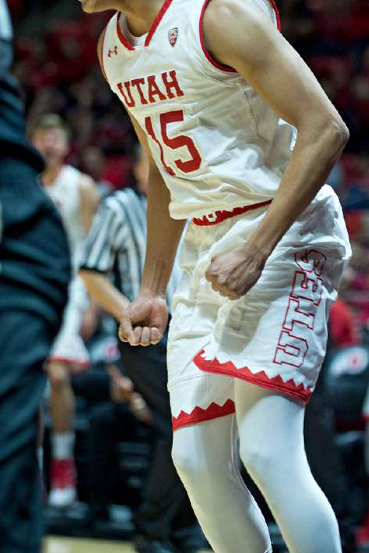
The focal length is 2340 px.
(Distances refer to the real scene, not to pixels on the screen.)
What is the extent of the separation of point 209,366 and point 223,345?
2.5 inches

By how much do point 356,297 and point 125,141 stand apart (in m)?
8.61

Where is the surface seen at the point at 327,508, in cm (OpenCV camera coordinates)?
(33, 54, 543)

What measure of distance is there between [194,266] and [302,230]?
17.4 inches

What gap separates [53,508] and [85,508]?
0.52 m

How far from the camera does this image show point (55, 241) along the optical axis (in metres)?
3.95

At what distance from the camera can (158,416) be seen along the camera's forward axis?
11.0m

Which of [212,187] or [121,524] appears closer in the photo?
[212,187]

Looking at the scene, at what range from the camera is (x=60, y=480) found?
14.1 m

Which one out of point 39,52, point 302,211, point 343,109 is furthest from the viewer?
point 39,52

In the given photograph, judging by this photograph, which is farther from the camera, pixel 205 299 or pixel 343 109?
pixel 343 109

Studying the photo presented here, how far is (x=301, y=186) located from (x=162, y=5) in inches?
30.4

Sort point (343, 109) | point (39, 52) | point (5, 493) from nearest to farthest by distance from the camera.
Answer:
point (5, 493) → point (343, 109) → point (39, 52)

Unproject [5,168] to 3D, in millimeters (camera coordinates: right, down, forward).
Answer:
(-296, -179, 3880)

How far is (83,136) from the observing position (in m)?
24.5

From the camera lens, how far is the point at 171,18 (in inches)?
225

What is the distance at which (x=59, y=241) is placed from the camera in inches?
156

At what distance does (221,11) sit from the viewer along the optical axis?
551cm

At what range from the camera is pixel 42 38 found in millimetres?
29116

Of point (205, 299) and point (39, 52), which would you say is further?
point (39, 52)

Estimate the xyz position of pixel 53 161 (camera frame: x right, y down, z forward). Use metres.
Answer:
(-0.84, -0.74, 15.01)

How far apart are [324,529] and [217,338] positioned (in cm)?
54

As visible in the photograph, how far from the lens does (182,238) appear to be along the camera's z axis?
632 cm
